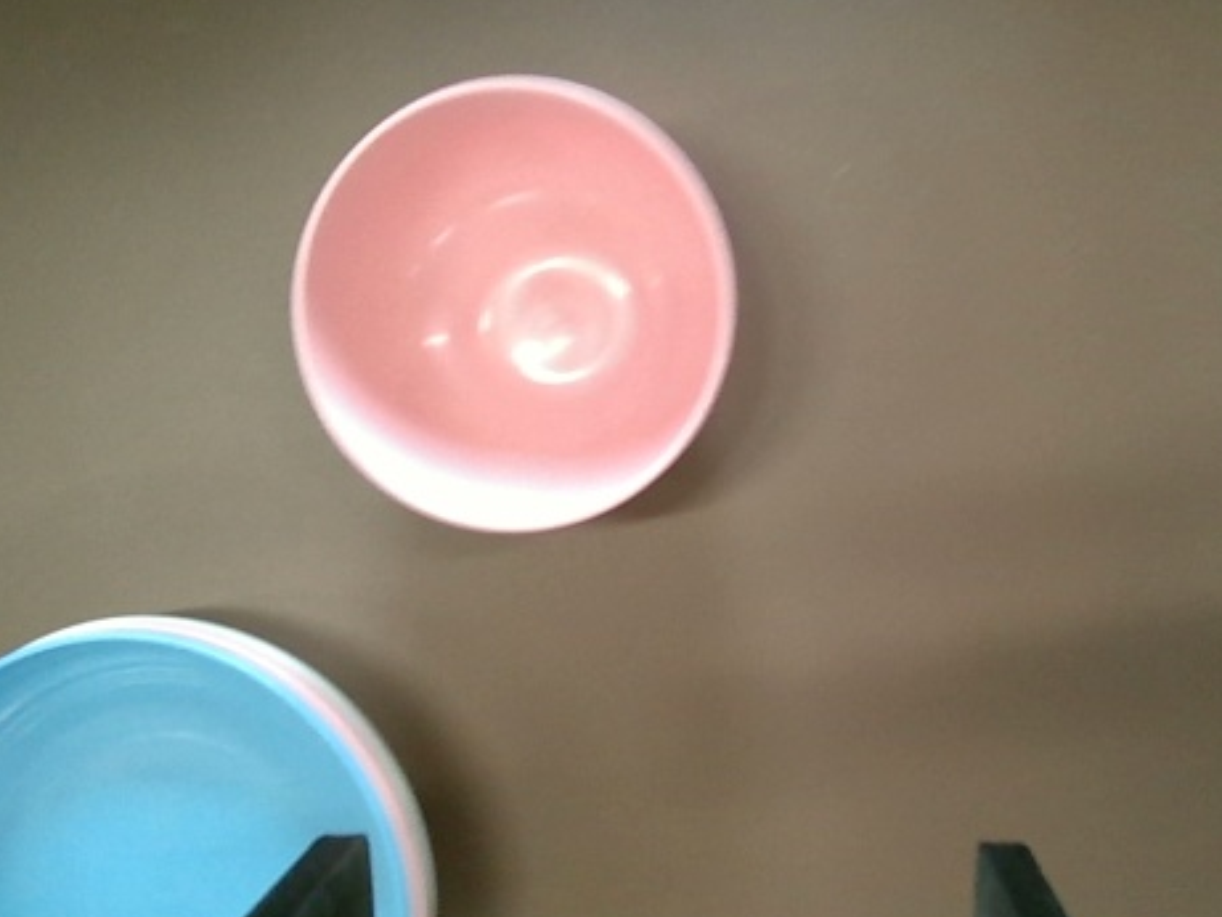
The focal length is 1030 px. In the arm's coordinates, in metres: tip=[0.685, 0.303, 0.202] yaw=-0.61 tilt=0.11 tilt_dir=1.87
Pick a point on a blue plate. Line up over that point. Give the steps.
Blue plate: at (110, 833)
Where the gripper would land: (766, 633)
Gap right in the image ≈ -0.246 m
Gap up in the image ≈ -0.076 m
Image right, in the arm's axes = (cos(yaw), sin(yaw)) = (cos(-0.61), sin(-0.61)) = (0.820, -0.573)
Image up, in the arm's axes = (-sin(yaw), cos(yaw)) = (0.573, 0.820)
Move = gap right × image right + gap up × image up = -0.246 × (0.820, -0.573) + (-0.076) × (0.573, 0.820) = (-0.245, 0.079) m
New position = tip + move = (0.685, 0.303) + (-0.245, 0.079) = (0.440, 0.382) m
Length of the move = √((-0.245)² + 0.079²) = 0.257 m
Lined up before moving (within 0.02 m)? 0.257 ≥ 0.02, so no
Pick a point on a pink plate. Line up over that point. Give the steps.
Pink plate: at (406, 841)
Where the gripper would land: (766, 633)
Gap right in the image ≈ -0.123 m
Gap up in the image ≈ -0.068 m
Image right, in the arm's axes = (cos(yaw), sin(yaw)) = (cos(-0.61), sin(-0.61)) = (0.820, -0.573)
Image up, in the arm's axes = (-sin(yaw), cos(yaw)) = (0.573, 0.820)
Move = gap right × image right + gap up × image up = -0.123 × (0.820, -0.573) + (-0.068) × (0.573, 0.820) = (-0.140, 0.015) m
New position = tip + move = (0.685, 0.303) + (-0.140, 0.015) = (0.545, 0.318) m
Length of the move = √((-0.140)² + 0.015²) = 0.141 m
Lined up before moving (within 0.02 m)? 0.141 ≥ 0.02, so no
